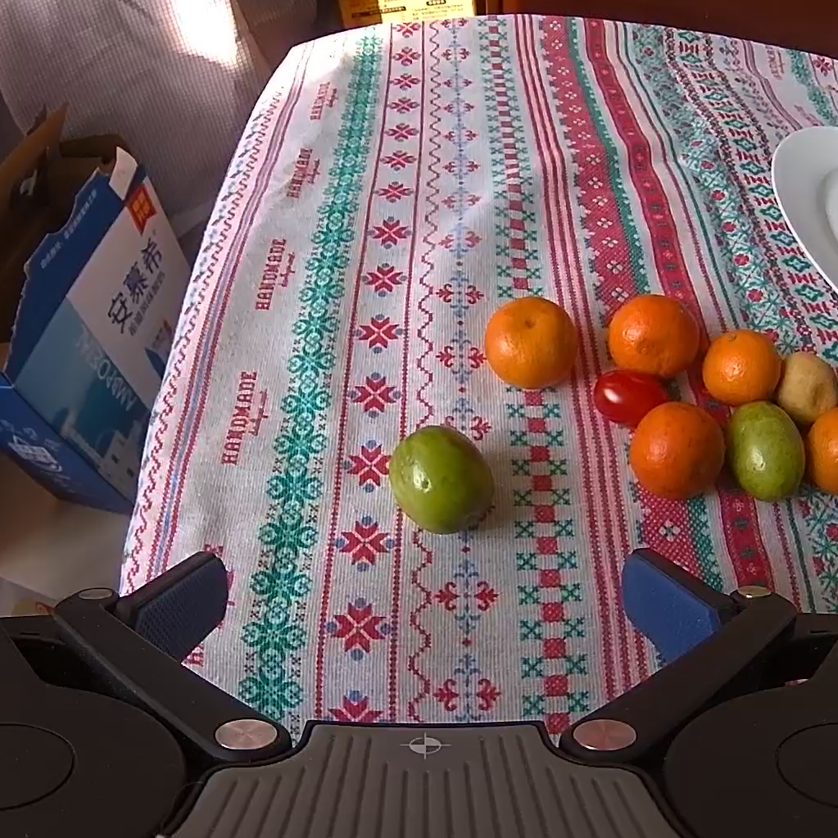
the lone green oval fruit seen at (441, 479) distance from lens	176 mm
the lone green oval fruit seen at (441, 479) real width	29 mm
